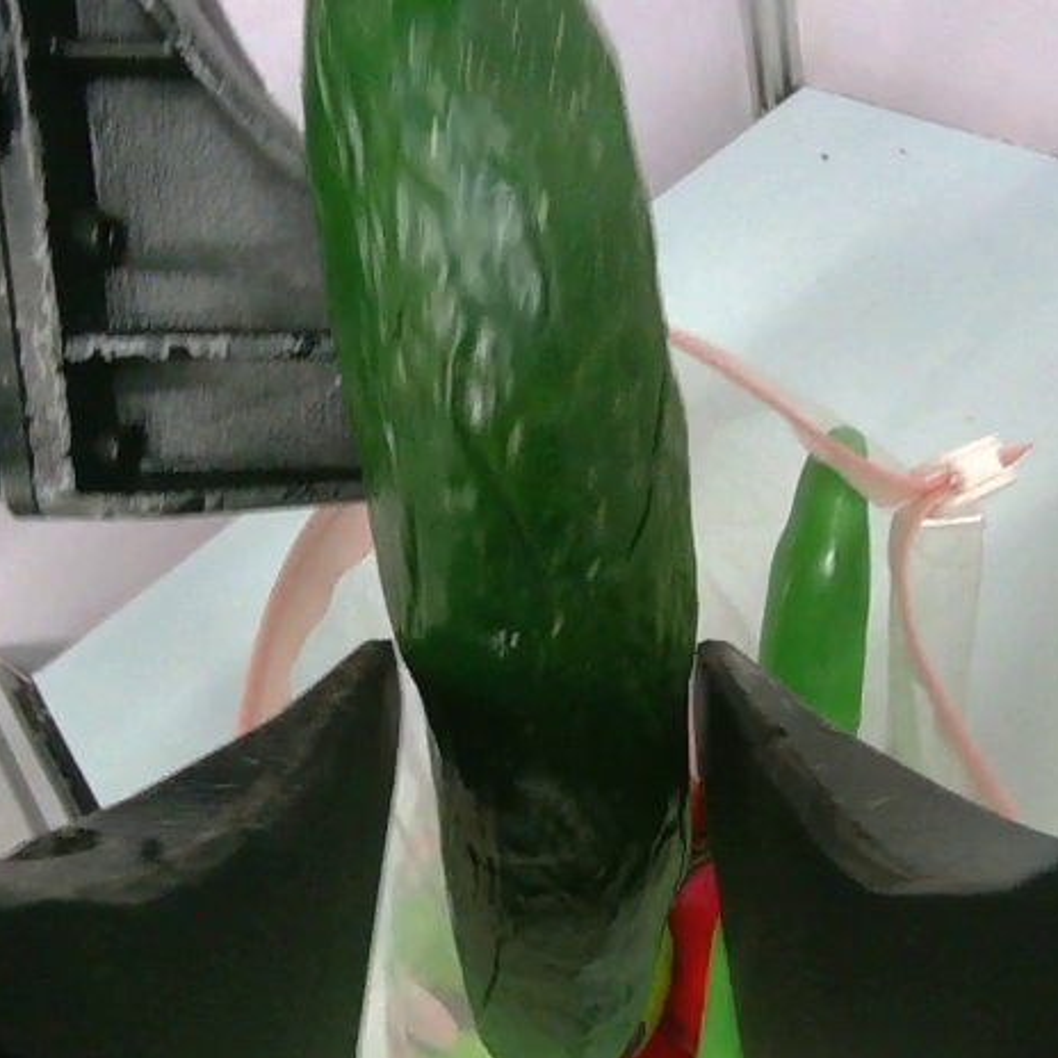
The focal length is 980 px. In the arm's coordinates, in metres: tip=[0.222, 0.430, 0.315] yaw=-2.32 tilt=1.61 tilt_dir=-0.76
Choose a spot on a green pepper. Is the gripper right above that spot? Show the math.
Green pepper: pixel (819, 582)
Where the gripper would land: (547, 663)
Error right in the picture ≈ 0.044 m
Error up in the picture ≈ 0.034 m
Picture right, in the arm's axes = (cos(yaw), sin(yaw)) = (cos(-2.32), sin(-2.32)) = (-0.681, -0.732)
Picture up, in the arm's axes = (-sin(yaw), cos(yaw)) = (0.732, -0.681)
Move = error right × picture right + error up × picture up = 0.044 × (-0.681, -0.732) + 0.034 × (0.732, -0.681) = (-0.005, -0.055) m
Goal = tip + move = (0.222, 0.430) + (-0.005, -0.055) = (0.217, 0.375) m
Distance to move = √((-0.005)² + (-0.055)²) = 0.055 m
Lined up (within 0.02 m)? 0.055 ≥ 0.02, so no
